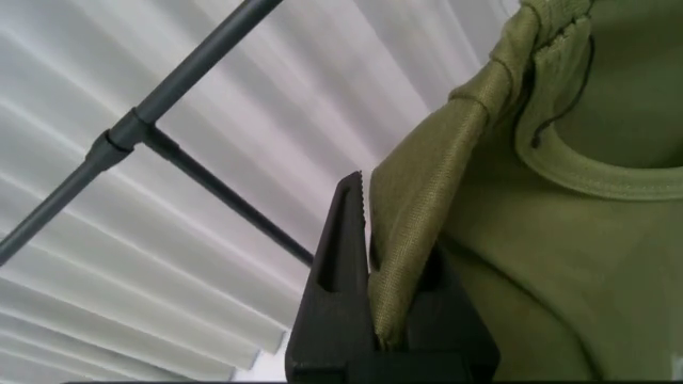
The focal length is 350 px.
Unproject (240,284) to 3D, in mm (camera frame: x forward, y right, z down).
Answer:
(1304, -371, 340)

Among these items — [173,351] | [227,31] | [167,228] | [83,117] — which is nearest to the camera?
[227,31]

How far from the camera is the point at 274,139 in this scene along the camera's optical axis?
41.60 inches

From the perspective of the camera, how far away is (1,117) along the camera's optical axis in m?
0.827

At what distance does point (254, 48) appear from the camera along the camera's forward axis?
0.893 m

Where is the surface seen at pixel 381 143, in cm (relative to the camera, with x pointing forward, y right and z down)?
(113.6, 14.1, -16.9)

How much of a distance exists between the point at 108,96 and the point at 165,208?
363 mm

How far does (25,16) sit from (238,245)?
2.686ft

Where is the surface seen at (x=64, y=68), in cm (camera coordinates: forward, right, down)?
(80.9, -65.3, -30.2)

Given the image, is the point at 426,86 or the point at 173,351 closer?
the point at 426,86

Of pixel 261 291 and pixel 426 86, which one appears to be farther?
pixel 261 291

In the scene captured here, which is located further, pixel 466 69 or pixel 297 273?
pixel 297 273

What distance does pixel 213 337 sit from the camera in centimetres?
143.5

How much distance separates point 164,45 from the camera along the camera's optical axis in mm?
840

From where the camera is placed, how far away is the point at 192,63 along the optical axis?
0.370 meters

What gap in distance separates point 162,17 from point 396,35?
598mm

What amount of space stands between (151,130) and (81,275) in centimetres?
100.9

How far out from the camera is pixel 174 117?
0.934 meters

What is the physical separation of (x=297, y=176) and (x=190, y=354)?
95.2 centimetres

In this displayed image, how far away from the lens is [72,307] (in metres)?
1.199

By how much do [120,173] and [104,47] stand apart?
335 millimetres

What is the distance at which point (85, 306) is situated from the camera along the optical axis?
1188 millimetres

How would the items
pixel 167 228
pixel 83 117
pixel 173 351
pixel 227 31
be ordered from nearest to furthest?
1. pixel 227 31
2. pixel 83 117
3. pixel 167 228
4. pixel 173 351
